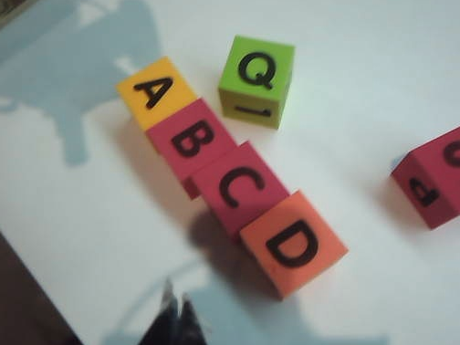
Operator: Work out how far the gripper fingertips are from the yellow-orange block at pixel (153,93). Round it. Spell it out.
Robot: Twenty-four centimetres
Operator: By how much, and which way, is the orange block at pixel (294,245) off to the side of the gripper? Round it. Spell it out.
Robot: Six centimetres right
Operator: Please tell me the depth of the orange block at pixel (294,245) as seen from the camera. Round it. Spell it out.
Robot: Twenty-six centimetres
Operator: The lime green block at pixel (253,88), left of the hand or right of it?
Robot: Right
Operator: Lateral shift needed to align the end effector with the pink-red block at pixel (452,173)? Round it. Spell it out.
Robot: Sixteen centimetres right
